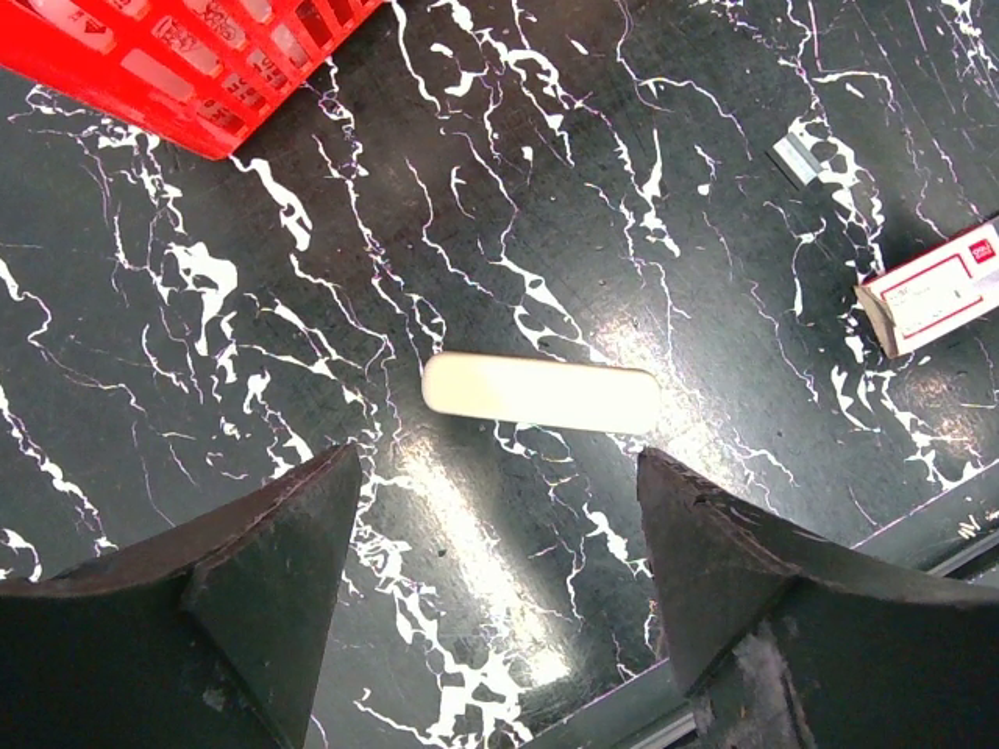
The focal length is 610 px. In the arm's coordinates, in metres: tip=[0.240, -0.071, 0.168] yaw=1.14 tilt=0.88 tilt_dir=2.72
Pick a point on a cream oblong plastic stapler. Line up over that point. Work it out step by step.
Cream oblong plastic stapler: at (539, 392)
Spot straight below the gripper: (499, 422)
Error right in the picture ≈ 0.017 m
Error up in the picture ≈ 0.016 m
Picture right, in the arm's axes = (cos(yaw), sin(yaw)) = (cos(1.14), sin(1.14)) = (0.418, 0.909)
Picture up, in the arm's axes = (-sin(yaw), cos(yaw)) = (-0.909, 0.418)
Move = error right · picture right + error up · picture up = 0.017 · (0.418, 0.909) + 0.016 · (-0.909, 0.418) = (-0.007, 0.022) m
New position = tip + move = (0.240, -0.071) + (-0.007, 0.022) = (0.233, -0.049) m
Distance to move = √((-0.007)² + 0.022²) = 0.023 m
Lined up to begin with (within 0.02 m)? 0.023 ≥ 0.02, so no
